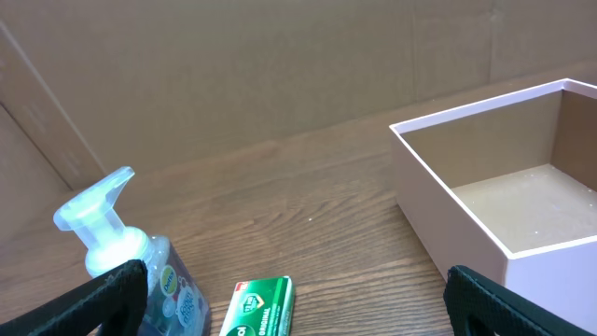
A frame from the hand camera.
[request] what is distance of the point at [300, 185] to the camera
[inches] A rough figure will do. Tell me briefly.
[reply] The range from the camera to the point at [300, 185] is 18 inches.
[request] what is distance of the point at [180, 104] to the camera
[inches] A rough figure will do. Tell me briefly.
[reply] The range from the camera to the point at [180, 104] is 23 inches.
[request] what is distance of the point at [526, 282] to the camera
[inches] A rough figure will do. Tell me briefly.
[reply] The range from the camera to the point at [526, 282] is 7 inches.
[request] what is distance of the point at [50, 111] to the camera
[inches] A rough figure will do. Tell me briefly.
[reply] The range from the camera to the point at [50, 111] is 23 inches.
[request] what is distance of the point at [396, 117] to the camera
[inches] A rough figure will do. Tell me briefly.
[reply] The range from the camera to the point at [396, 117] is 22 inches.
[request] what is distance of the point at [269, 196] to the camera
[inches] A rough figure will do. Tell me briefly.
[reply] The range from the camera to the point at [269, 196] is 18 inches.
